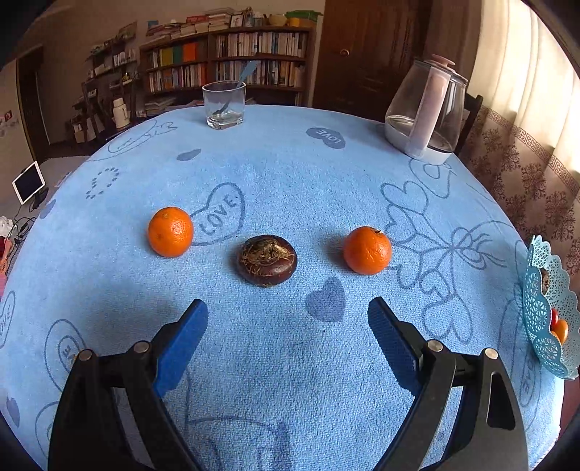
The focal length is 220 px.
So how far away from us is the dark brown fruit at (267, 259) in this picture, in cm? Its depth is about 15.0 cm.
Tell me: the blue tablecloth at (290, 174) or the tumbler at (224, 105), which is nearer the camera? The blue tablecloth is closest.
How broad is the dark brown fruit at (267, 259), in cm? Roughly 4.2 cm.
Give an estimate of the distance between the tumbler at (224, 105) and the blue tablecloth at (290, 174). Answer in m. Roughly 0.193 m.
